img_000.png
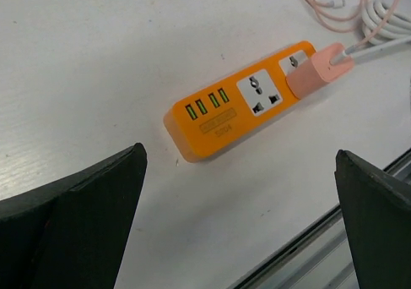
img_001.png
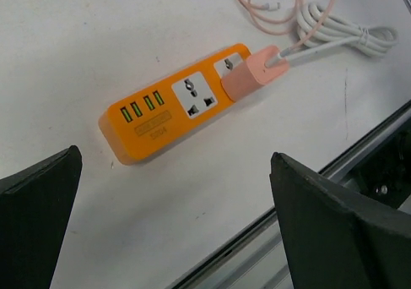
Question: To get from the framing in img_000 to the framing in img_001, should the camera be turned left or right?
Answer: right

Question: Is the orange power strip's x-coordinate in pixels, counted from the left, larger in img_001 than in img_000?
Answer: no

